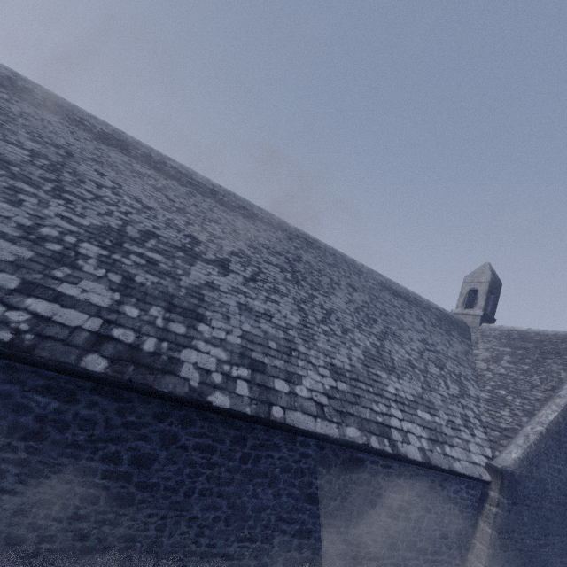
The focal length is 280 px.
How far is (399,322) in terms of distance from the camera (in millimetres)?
11422

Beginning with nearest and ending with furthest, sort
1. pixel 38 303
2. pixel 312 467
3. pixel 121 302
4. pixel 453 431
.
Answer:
1. pixel 38 303
2. pixel 121 302
3. pixel 312 467
4. pixel 453 431

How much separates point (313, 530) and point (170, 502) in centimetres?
296

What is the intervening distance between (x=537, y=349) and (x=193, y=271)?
1461cm

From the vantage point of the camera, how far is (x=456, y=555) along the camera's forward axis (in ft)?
23.6

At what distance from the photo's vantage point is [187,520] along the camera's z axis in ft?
15.7

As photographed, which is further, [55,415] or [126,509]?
[126,509]

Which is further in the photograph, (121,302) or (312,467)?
(312,467)

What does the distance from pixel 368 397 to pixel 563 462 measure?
7061 millimetres

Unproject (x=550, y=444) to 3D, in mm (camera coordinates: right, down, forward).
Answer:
(7817, 4706, 8297)

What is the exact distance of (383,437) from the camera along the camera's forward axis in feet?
21.1

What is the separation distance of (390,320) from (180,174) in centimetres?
987

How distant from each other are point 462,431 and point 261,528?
648 centimetres

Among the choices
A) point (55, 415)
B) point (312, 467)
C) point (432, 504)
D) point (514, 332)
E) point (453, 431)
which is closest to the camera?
point (55, 415)

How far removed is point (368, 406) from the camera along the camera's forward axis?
693 cm

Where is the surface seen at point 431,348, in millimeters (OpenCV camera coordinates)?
(5958, 2614, 11383)

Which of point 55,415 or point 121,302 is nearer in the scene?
point 55,415

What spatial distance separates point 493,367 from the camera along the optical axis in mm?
12156

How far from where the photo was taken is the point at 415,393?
8430 mm

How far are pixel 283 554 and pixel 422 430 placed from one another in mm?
4337

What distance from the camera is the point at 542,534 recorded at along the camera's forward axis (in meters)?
8.12

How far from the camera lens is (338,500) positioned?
593cm

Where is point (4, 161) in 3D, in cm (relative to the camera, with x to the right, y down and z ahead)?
(-626, -274, 637)
